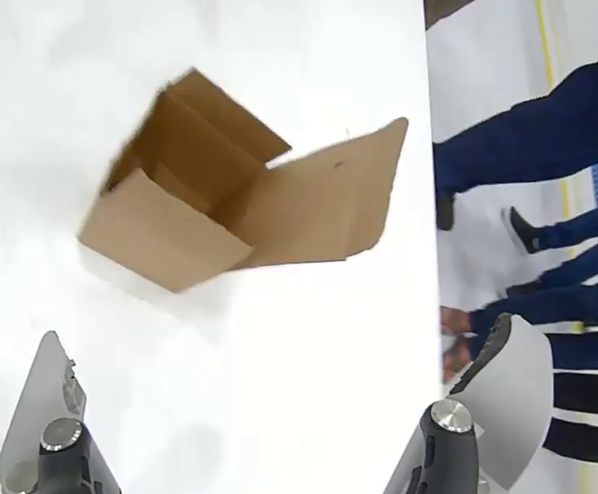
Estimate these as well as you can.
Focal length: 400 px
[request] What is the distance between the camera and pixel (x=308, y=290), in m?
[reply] 0.363 meters
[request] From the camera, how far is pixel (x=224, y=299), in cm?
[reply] 30.9 centimeters
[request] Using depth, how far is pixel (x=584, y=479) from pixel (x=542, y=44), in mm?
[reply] 2862 millimeters
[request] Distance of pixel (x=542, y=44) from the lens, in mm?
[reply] 2904 millimeters
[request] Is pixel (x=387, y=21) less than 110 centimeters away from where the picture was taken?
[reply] Yes
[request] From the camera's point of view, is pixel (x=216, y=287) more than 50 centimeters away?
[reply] No
